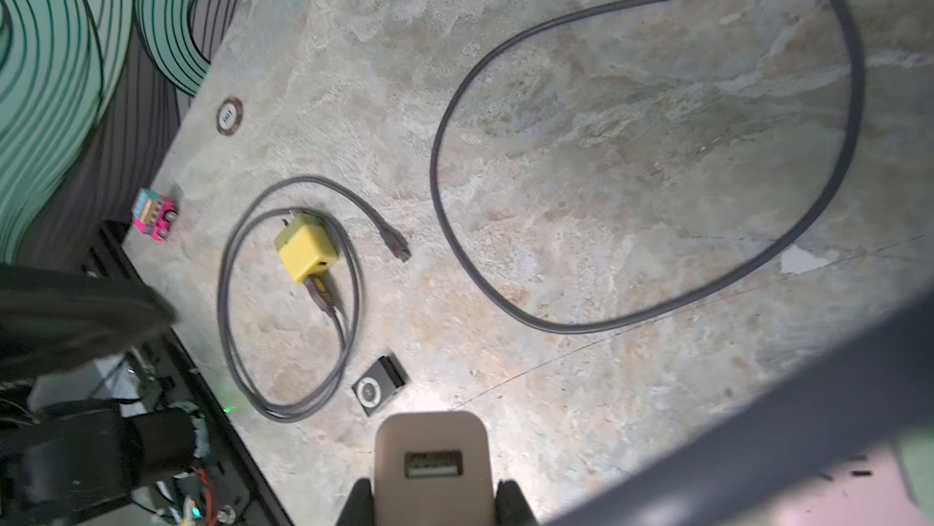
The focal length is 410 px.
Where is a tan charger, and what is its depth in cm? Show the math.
Location: (431, 442)
Edges: (374, 525), (494, 525)
Apparent size = 494 − 374 = 120 px
Physical size ≈ 2.4 cm
Distance = focal length × physical size ÷ apparent size = 410 × 2.4 ÷ 120 = 8.2 cm
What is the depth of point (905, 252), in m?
0.211
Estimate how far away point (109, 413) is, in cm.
32.0
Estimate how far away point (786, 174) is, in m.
0.236
